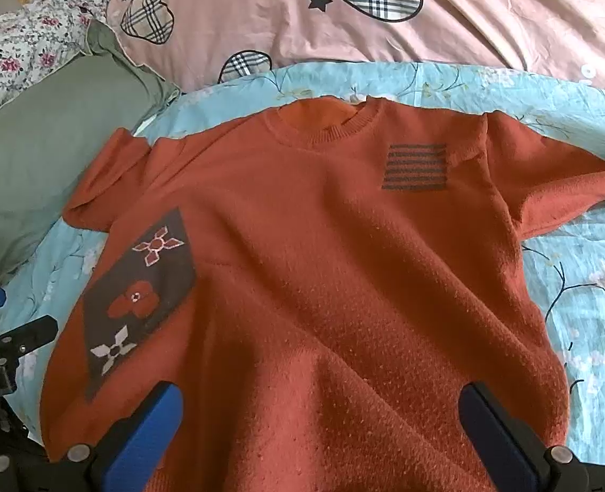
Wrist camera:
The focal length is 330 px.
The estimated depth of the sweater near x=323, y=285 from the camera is 246 mm.
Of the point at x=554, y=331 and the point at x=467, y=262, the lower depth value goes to the point at x=554, y=331.
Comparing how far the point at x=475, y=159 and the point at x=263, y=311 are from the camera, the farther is the point at x=475, y=159.
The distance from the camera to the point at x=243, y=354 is 190 mm.
